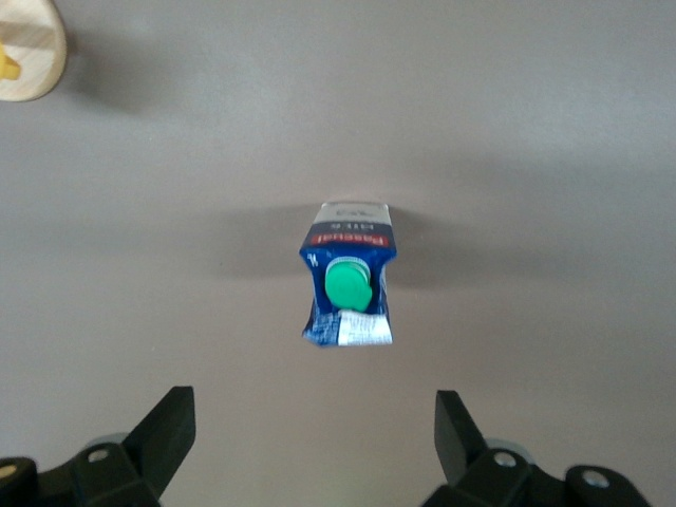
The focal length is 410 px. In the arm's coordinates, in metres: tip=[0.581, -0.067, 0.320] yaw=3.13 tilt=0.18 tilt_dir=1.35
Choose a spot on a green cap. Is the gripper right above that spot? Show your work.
Green cap: at (345, 284)
Going straight down, the gripper lands at: (333, 299)
Offset right in the picture ≈ 0.009 m
Offset up in the picture ≈ 0.011 m
Picture right, in the arm's axes = (cos(yaw), sin(yaw)) = (cos(3.13), sin(3.13)) = (-1.000, 0.012)
Picture up, in the arm's axes = (-sin(yaw), cos(yaw)) = (-0.012, -1.000)
Move = offset right · picture right + offset up · picture up = 0.009 · (-1.000, 0.012) + 0.011 · (-0.012, -1.000) = (-0.009, -0.011) m
New position = tip + move = (0.581, -0.067) + (-0.009, -0.011) = (0.572, -0.078) m
Distance to move = √((-0.009)² + (-0.011)²) = 0.014 m
Lined up (within 0.02 m)? 0.014 < 0.02, so yes
